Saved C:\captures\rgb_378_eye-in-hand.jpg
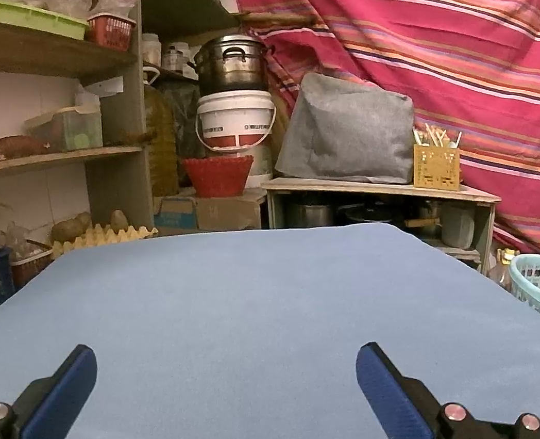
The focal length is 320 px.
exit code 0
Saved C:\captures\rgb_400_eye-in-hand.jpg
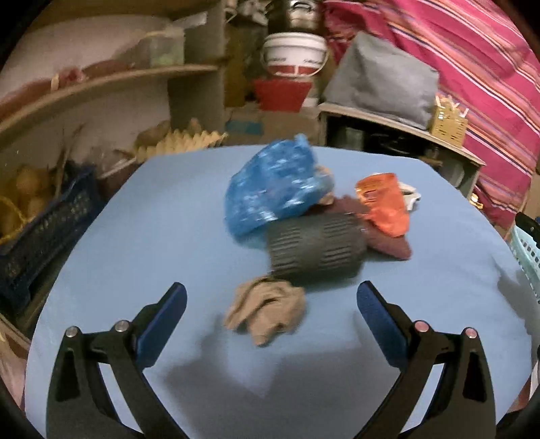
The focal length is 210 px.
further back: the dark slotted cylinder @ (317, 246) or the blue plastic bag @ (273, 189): The blue plastic bag.
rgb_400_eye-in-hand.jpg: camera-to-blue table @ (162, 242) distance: 20.7 centimeters.
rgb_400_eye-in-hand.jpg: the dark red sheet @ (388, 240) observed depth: 17.4 centimeters.
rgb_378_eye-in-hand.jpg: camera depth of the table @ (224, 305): 35.2 centimeters.
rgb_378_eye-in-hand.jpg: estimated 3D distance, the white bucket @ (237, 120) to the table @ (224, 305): 89.4 centimeters.
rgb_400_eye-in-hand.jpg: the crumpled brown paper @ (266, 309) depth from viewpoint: 12.4 centimeters.
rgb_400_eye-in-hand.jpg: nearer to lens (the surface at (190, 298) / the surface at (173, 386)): The surface at (173, 386).
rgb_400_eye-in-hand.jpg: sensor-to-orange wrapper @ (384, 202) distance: 17.7 centimeters.
